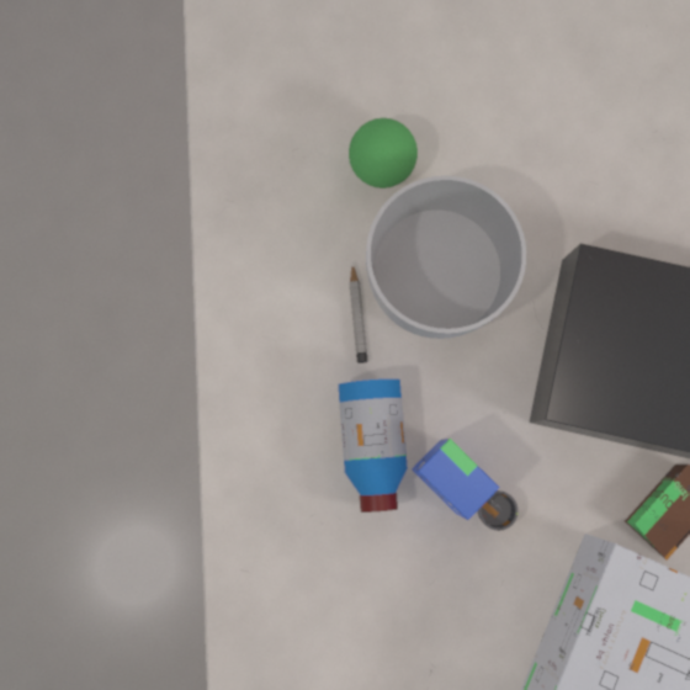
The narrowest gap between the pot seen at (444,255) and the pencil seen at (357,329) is 0.9 centimeters.
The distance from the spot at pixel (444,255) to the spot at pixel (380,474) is 19.4 centimeters.
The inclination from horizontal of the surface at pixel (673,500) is 33 deg.
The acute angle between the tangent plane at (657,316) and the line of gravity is 90 deg.
